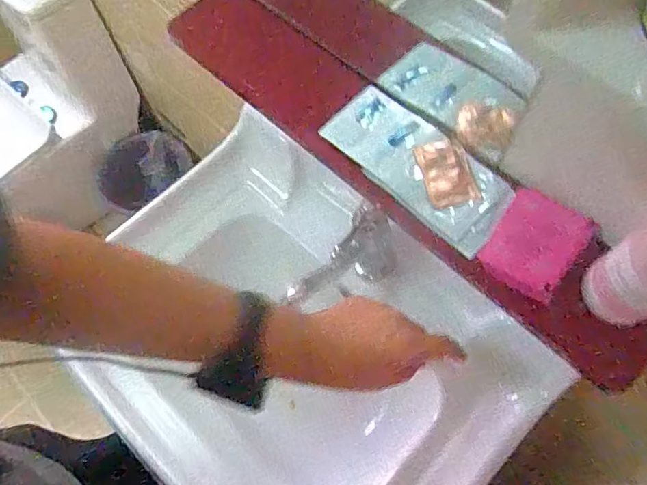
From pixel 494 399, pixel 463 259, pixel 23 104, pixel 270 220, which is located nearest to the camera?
pixel 463 259

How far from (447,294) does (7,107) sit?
126.2 cm

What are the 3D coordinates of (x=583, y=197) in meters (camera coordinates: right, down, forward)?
(0.227, -0.039, 0.438)

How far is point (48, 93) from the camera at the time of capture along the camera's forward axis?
1.34 meters

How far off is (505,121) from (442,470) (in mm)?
436

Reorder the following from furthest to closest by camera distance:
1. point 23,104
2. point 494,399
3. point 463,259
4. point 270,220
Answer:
point 23,104
point 270,220
point 494,399
point 463,259

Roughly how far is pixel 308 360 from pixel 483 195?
22.2 cm

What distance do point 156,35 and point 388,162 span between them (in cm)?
96.1

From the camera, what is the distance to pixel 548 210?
1.468ft

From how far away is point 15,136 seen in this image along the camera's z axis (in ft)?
4.34

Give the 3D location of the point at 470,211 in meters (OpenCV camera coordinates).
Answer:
(0.134, -0.028, 0.458)

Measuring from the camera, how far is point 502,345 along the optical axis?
2.260 feet

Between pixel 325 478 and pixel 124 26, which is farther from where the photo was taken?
pixel 124 26

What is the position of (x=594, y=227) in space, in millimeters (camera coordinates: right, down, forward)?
(232, -13, 429)

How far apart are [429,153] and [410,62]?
0.11 meters

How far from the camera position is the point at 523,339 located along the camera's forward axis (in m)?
0.68

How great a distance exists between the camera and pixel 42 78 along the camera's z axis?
1.35 metres

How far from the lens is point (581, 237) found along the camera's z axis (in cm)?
42.8

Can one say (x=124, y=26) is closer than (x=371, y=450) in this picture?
No

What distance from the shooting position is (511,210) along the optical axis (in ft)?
1.49

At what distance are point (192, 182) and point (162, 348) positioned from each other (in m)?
0.40

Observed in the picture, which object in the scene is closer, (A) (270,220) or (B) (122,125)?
(A) (270,220)

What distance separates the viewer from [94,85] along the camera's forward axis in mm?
1346
